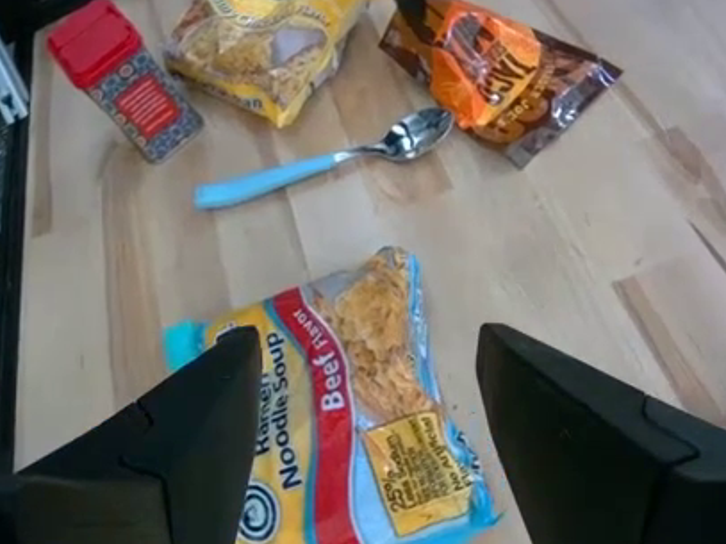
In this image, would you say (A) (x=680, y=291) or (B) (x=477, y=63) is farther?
(B) (x=477, y=63)

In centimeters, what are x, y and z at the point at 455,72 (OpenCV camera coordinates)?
(4.9, -10.7, 31.3)

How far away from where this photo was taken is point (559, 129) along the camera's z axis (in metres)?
0.306

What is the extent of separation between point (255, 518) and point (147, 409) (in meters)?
0.171

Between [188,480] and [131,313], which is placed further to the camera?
[131,313]

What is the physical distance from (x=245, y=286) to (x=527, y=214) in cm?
15.1

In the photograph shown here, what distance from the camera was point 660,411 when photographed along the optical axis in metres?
0.076

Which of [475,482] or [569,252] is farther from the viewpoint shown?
[569,252]

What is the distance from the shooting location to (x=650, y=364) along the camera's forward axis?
24.5cm

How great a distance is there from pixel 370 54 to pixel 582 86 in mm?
131

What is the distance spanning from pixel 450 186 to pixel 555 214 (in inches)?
2.17

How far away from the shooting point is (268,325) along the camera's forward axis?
10.38 inches

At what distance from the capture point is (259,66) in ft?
1.112

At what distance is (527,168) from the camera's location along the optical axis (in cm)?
30.1

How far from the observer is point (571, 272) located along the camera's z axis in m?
0.271

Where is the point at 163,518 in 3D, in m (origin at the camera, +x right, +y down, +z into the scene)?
(-0.020, 0.025, 0.058)

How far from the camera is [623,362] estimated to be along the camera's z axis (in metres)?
0.248

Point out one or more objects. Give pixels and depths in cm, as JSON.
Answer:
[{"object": "beef ramen packet", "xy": [348, 423], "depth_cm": 22.4}]
